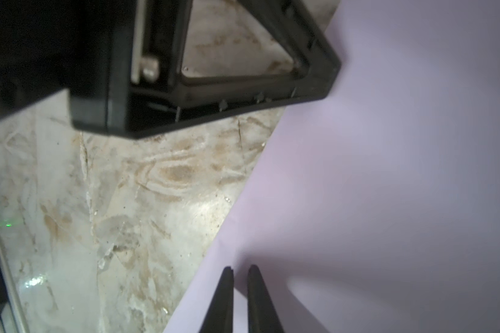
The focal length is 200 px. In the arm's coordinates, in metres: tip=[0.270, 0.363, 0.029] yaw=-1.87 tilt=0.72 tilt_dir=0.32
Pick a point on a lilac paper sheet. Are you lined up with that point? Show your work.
Lilac paper sheet: pixel (417, 217)
Spot straight below the gripper: (246, 269)
Error right in the picture ≈ 0.069 m
Error up in the picture ≈ 0.030 m
Picture right, in the arm's axes = (cos(yaw), sin(yaw)) = (cos(-1.87), sin(-1.87)) = (-0.295, -0.956)
Picture up, in the arm's axes = (-sin(yaw), cos(yaw)) = (0.956, -0.295)
Move = error right × picture right + error up × picture up = 0.069 × (-0.295, -0.956) + 0.030 × (0.956, -0.295) = (0.008, -0.075) m
Goal = tip + move = (0.270, 0.363) + (0.008, -0.075) = (0.278, 0.288) m
Length of the move = √(0.008² + (-0.075)²) = 0.075 m
Lined up (within 0.02 m)? 0.075 ≥ 0.02, so no
